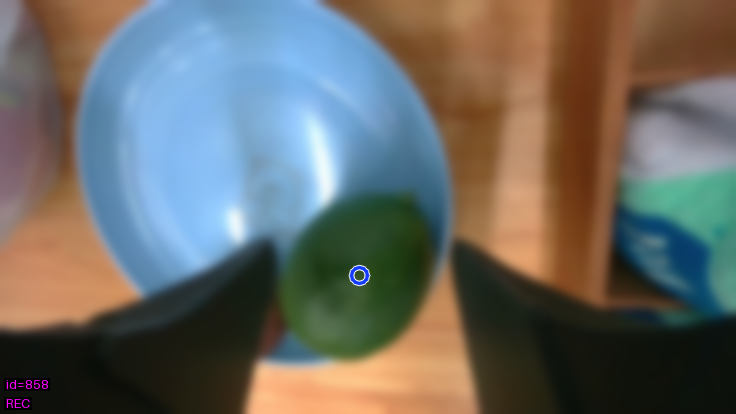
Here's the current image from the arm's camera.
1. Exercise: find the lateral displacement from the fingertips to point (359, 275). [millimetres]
1 mm left
